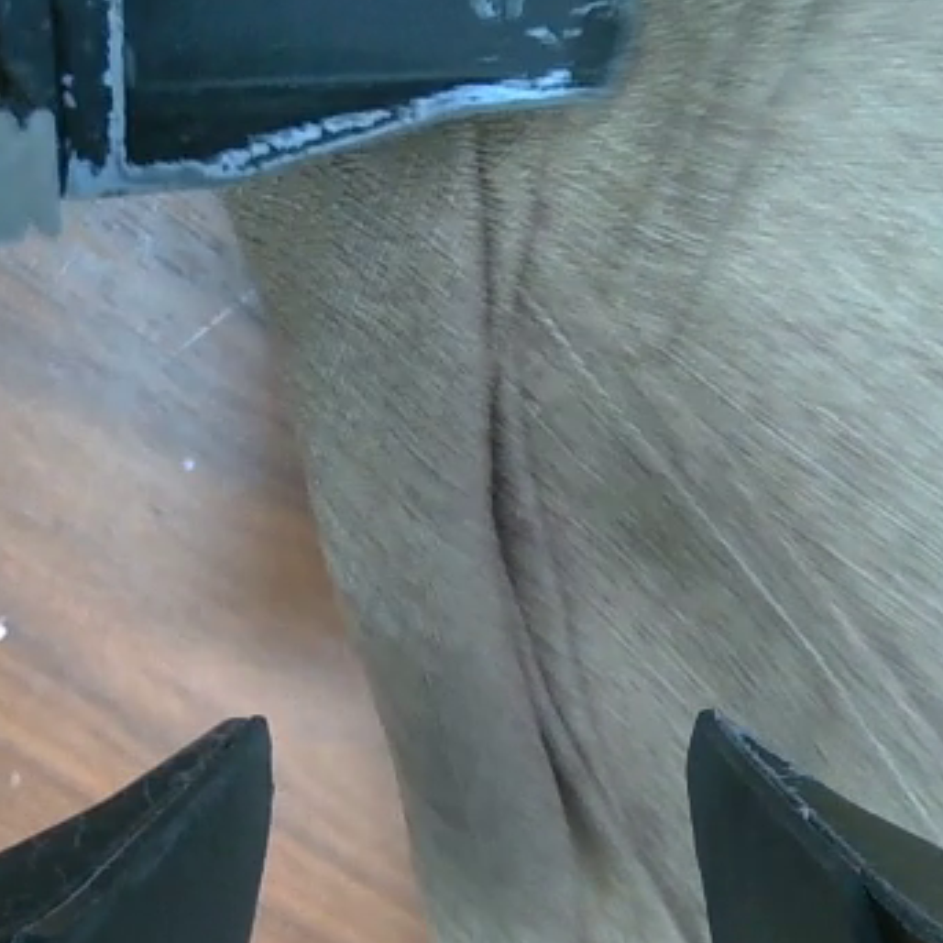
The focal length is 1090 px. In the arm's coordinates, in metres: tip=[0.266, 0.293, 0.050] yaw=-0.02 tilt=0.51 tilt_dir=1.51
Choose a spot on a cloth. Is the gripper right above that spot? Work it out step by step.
Cloth: at (859, 389)
Spot straight below the gripper: (473, 627)
Gap right in the picture: about 0.062 m
Gap up in the picture: about 0.042 m
Picture right, in the arm's axes = (cos(yaw), sin(yaw)) = (cos(-0.02), sin(-0.02)) = (1.000, -0.020)
Picture up, in the arm's axes = (-sin(yaw), cos(yaw)) = (0.020, 1.000)
Move = gap right * picture right + gap up * picture up = 0.062 * (1.000, -0.020) + 0.042 * (0.020, 1.000) = (0.063, 0.041) m
Goal = tip + move = (0.266, 0.293) + (0.063, 0.041) = (0.329, 0.334) m
Length of the move = sqrt(0.063^2 + 0.041^2) = 0.075 m
Lined up (within 0.02 m)? 0.075 >= 0.02, so no
